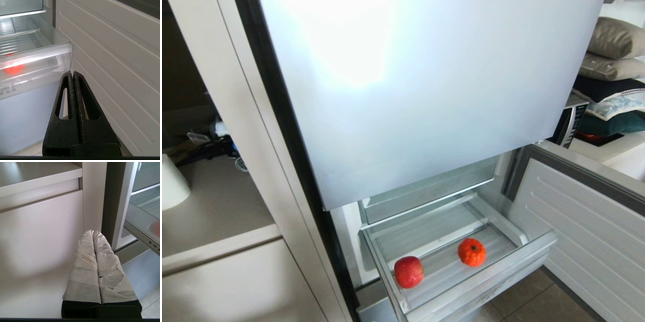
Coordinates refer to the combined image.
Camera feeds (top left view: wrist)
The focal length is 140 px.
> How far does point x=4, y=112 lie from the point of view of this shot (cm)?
72.3
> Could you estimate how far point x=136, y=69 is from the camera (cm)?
28.4
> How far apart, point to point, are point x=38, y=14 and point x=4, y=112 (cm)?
52.3
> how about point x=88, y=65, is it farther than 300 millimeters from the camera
yes
